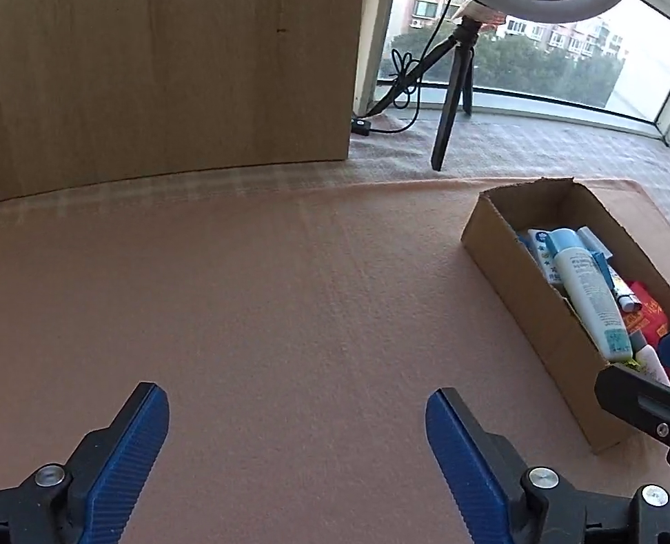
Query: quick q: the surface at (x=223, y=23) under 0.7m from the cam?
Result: yes
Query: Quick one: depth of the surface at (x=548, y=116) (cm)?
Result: Around 68.9cm.
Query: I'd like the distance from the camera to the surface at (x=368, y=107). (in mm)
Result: That's 557mm.
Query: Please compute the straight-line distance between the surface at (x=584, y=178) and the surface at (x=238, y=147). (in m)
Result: About 0.517m, straight-line.
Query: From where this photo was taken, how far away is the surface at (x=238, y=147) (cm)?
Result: 42.7cm or so.
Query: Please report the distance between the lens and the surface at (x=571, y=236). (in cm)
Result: Depth: 35.9cm.
